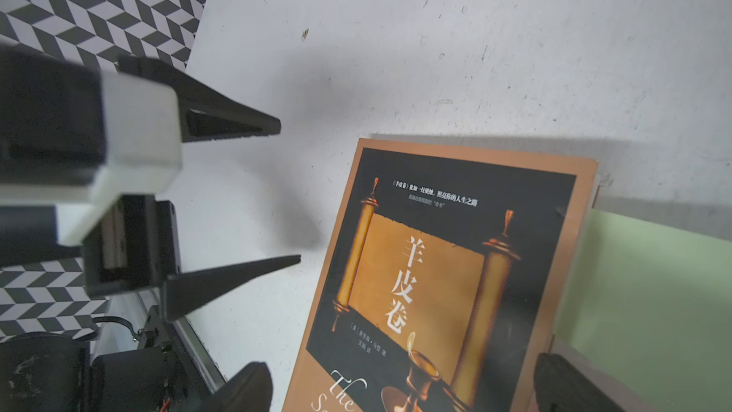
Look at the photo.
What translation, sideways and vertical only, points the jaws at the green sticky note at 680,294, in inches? Right 4.5 inches; up 0.5 inches.
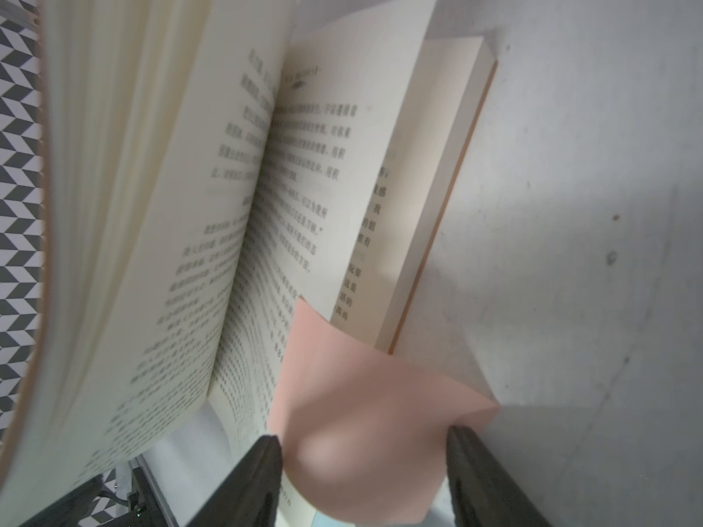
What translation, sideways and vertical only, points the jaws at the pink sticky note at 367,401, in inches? Right 0.4 inches; up 0.6 inches.
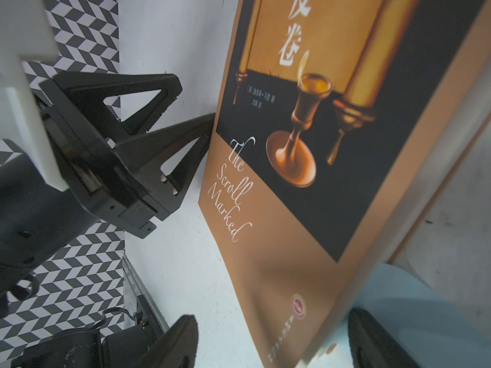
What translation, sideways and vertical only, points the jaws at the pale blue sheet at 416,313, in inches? Right 2.4 inches; up 0.6 inches.
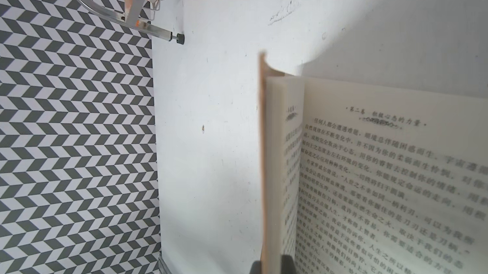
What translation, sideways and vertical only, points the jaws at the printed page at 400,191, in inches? Right 3.3 inches; up 0.4 inches.
